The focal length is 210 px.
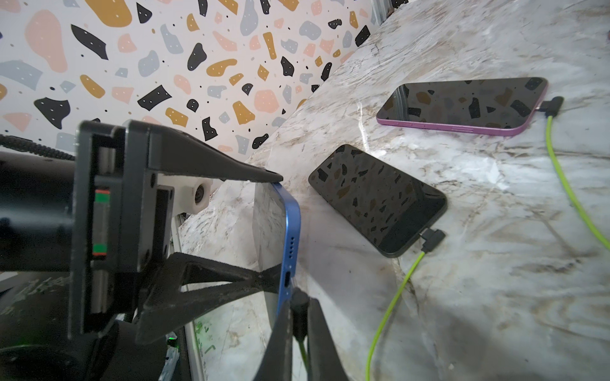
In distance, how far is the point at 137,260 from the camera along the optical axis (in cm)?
10.4

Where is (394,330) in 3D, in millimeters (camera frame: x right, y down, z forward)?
(64, 90, 146)

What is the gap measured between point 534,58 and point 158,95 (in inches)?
21.54

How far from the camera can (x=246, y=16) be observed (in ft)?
1.440

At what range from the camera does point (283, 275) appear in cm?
11.6

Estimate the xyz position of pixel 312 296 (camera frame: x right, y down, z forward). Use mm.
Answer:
(11, 89, 190)

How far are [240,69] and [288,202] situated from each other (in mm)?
443

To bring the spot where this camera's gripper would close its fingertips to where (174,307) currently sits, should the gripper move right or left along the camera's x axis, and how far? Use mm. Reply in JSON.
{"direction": "left", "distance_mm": 71}

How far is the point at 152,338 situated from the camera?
0.116 m

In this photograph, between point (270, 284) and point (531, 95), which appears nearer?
point (270, 284)

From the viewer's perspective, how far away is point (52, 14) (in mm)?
313

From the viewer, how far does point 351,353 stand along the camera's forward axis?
0.150 m

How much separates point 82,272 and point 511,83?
354mm

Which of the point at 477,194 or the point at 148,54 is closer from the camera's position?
the point at 477,194

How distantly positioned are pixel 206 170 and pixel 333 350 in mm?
96

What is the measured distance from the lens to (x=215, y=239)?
0.320 metres

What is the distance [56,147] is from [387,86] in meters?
0.551

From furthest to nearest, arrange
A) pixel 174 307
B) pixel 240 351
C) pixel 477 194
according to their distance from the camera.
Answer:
pixel 240 351
pixel 477 194
pixel 174 307

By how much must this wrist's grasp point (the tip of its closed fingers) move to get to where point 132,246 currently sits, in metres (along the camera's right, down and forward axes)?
(-0.081, -0.025, 0.007)

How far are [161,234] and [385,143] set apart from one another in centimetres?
24.3

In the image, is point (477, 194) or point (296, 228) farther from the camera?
point (477, 194)

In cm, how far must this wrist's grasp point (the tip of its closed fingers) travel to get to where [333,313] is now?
9.2

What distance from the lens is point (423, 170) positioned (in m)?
0.211

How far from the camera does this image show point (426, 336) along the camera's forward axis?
13.6 cm

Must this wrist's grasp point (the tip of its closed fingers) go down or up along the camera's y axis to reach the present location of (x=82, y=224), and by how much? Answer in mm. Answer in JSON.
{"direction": "up", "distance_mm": 36}

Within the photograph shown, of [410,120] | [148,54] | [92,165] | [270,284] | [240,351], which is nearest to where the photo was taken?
[92,165]

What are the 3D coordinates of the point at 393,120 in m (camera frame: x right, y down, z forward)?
(0.116, -0.080, 0.267)
